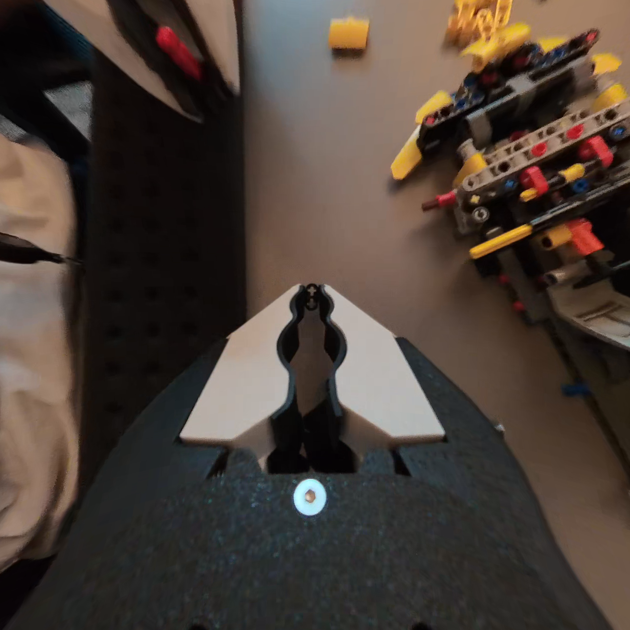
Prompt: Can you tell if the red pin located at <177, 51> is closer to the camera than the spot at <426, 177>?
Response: yes

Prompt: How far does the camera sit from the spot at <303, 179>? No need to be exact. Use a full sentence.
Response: From where the picture was taken, the spot at <303, 179> is about 168 mm away.

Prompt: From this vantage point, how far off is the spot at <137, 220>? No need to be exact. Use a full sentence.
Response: Looking through the camera, the spot at <137, 220> is about 159 mm away.

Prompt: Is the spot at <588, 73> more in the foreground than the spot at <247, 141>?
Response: yes

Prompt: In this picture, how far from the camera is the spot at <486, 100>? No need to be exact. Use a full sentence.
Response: The spot at <486, 100> has a depth from the camera of 132 mm.

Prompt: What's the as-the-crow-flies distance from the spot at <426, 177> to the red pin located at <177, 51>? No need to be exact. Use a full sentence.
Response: A string stretched from the spot at <426, 177> to the red pin located at <177, 51> would measure 135 mm.

